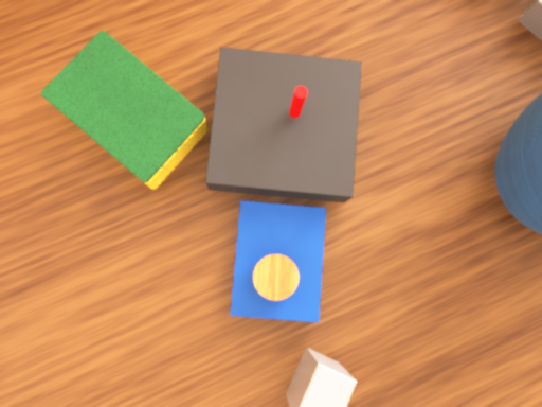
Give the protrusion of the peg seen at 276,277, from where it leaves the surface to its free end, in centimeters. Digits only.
1.5

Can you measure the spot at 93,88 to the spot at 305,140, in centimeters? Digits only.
16.4

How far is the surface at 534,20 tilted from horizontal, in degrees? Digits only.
90

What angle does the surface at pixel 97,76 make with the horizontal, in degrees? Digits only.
0

